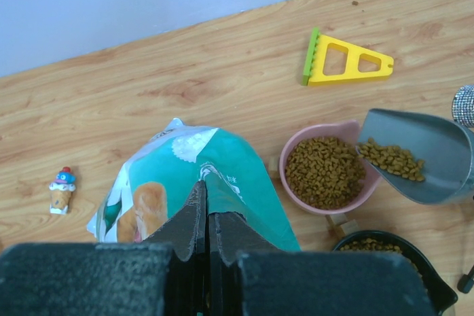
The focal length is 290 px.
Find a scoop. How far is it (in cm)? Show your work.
Pixel: (439, 168)
Edge pixels: (421, 203), (430, 114)
Span in pixels = √((430 - 421)² + (203 - 114)²) = 89 px
Actual span ≈ 8.5 cm
Distance = focal length · actual span / span in pixels = 290 · 8.5 / 89 = 27.7 cm
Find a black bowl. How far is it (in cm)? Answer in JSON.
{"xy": [428, 270], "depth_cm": 33.8}
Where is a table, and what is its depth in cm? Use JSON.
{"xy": [121, 92], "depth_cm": 56.3}
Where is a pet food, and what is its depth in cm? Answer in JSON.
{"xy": [324, 172], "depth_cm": 40.6}
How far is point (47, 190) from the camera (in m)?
0.52
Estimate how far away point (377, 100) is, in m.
0.47
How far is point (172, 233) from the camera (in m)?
0.09
